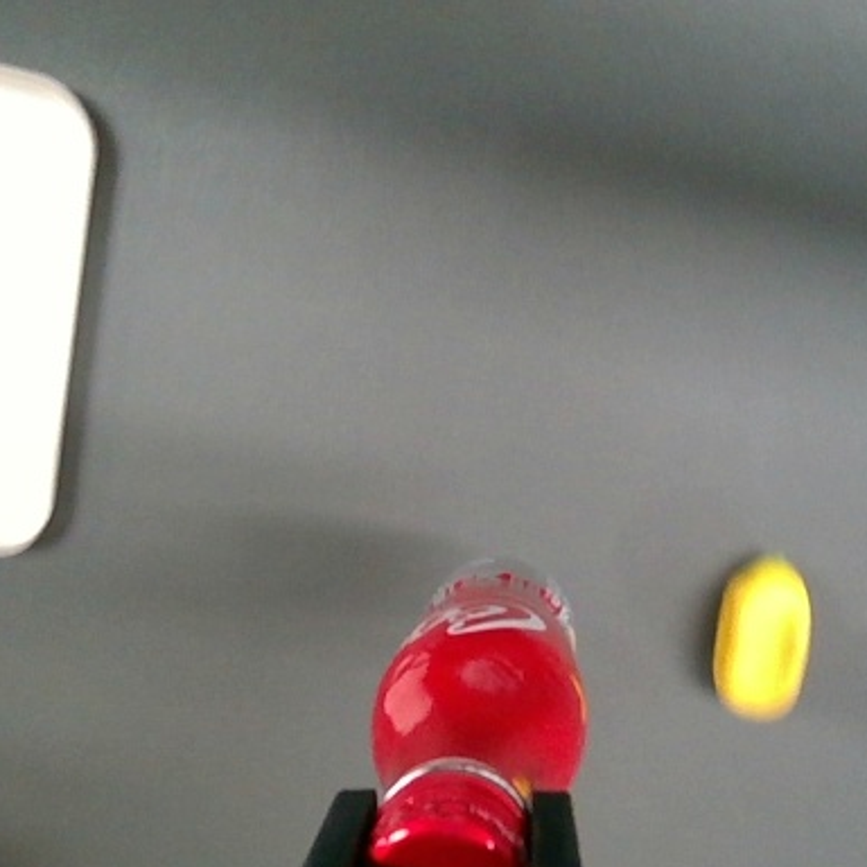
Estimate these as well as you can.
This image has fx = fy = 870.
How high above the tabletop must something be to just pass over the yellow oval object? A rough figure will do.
About 4 cm
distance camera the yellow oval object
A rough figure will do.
About 47 cm
